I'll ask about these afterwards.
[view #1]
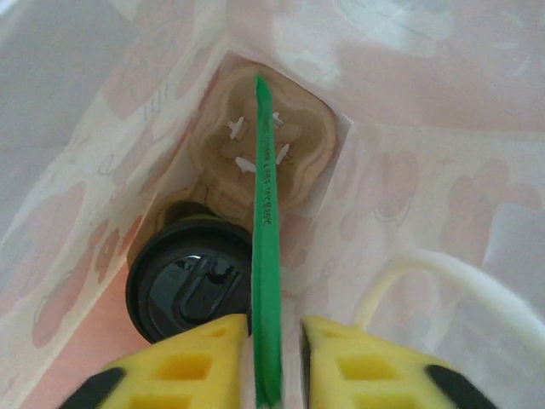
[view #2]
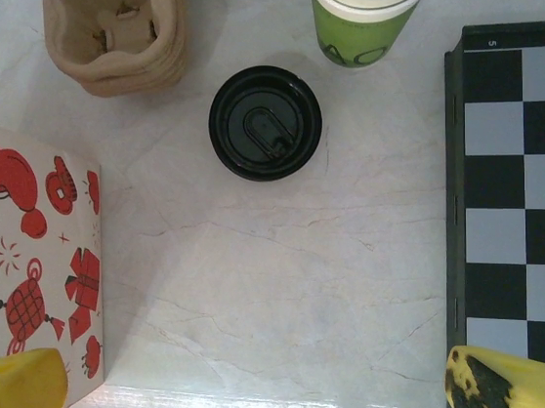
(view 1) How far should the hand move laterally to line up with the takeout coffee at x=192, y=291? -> About 4.6 centimeters left.
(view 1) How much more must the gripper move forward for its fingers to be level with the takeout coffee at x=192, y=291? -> The takeout coffee at x=192, y=291: 8.5 centimeters.
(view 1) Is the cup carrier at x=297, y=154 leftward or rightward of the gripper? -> Easy: right.
